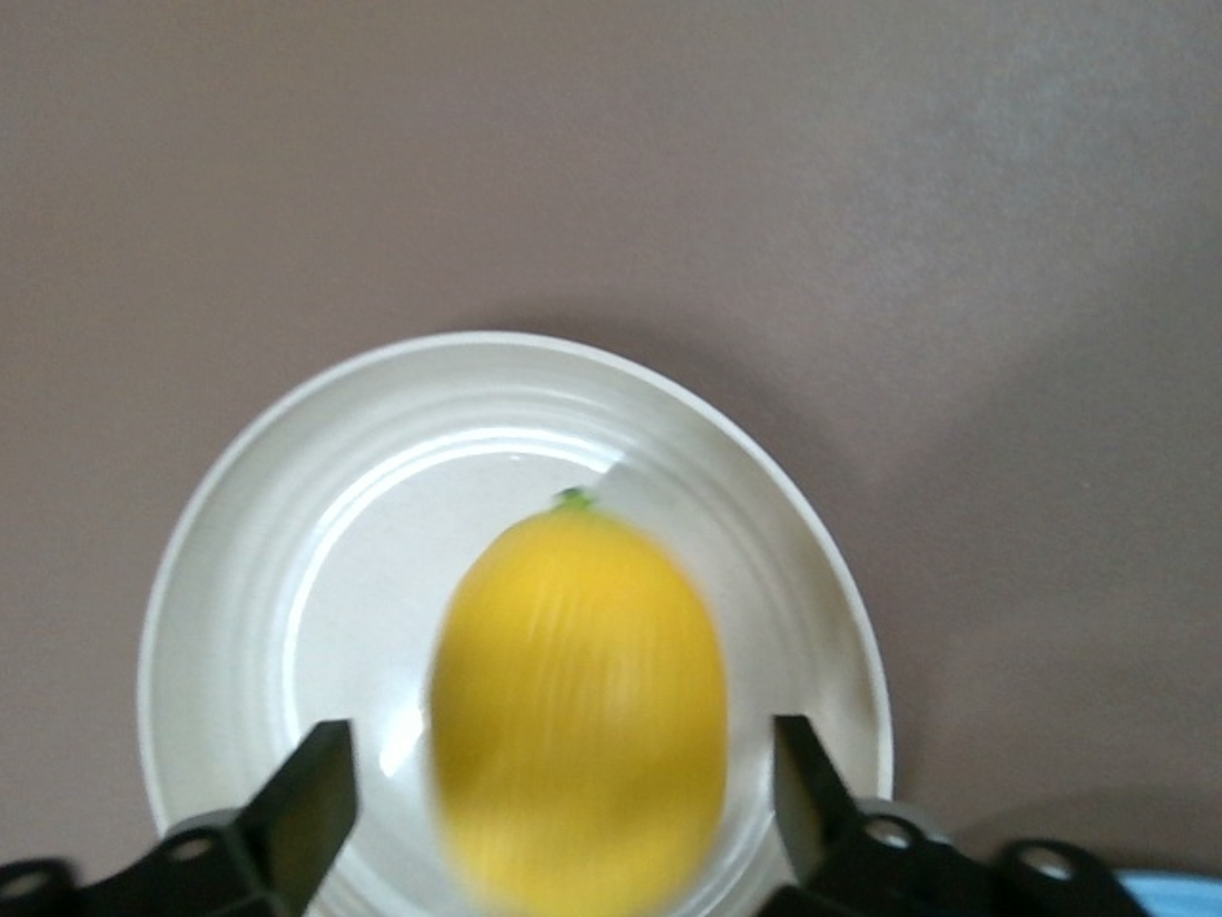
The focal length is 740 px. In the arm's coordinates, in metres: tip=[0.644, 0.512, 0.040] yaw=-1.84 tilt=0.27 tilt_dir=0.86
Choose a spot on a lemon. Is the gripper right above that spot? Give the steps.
Lemon: at (579, 686)
Where the gripper would land: (567, 730)
Gap right in the picture ≈ 0.004 m
Gap up in the picture ≈ 0.012 m
Picture right, in the arm's axes = (cos(yaw), sin(yaw)) = (cos(-1.84), sin(-1.84)) = (-0.266, -0.964)
Picture up, in the arm's axes = (-sin(yaw), cos(yaw)) = (0.964, -0.266)
Move = gap right * picture right + gap up * picture up = 0.004 * (-0.266, -0.964) + 0.012 * (0.964, -0.266) = (0.011, -0.007) m
Goal = tip + move = (0.644, 0.512) + (0.011, -0.007) = (0.655, 0.505) m
Length of the move = sqrt(0.011^2 + (-0.007)^2) = 0.013 m
Lined up (within 0.02 m)? 0.013 < 0.02, so yes
